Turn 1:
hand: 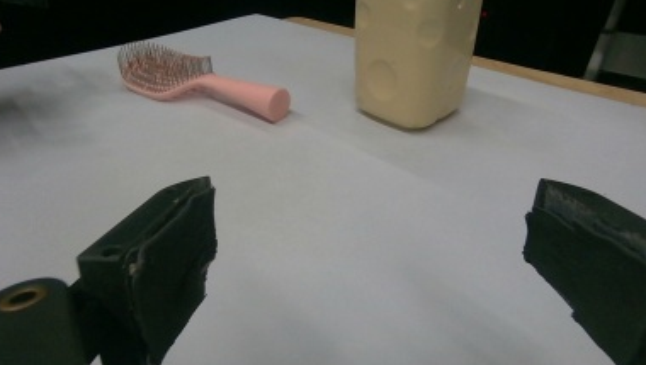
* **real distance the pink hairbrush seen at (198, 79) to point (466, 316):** 32.7 cm.
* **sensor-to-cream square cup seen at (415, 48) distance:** 26.8 cm.
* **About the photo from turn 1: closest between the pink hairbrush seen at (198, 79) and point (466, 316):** Point (466, 316).
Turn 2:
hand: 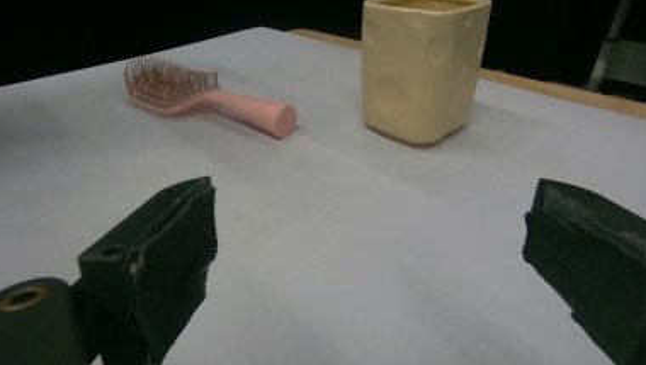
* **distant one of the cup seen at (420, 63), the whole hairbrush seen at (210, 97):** The whole hairbrush.
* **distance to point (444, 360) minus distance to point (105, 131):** -20.1 cm.
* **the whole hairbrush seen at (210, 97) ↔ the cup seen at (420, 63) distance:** 21.1 cm.
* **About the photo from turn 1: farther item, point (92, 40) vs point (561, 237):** Point (92, 40).
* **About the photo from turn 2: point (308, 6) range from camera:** 154.1 cm.
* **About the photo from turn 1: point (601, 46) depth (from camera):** 134.9 cm.
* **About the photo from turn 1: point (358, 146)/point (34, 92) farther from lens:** Point (34, 92).
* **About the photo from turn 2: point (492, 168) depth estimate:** 28.3 cm.
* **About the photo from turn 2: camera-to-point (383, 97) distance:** 30.6 cm.
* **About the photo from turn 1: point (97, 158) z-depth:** 30.1 cm.
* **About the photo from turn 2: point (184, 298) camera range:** 8.2 cm.
